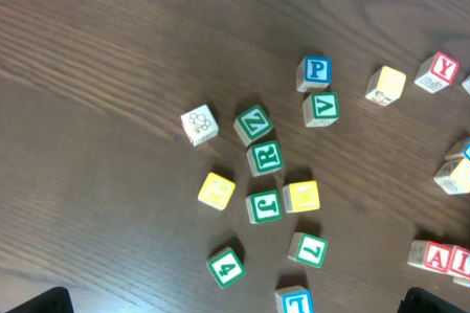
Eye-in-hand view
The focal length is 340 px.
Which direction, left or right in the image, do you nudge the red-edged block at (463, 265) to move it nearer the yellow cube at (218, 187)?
left

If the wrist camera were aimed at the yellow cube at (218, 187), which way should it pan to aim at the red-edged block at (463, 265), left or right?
right

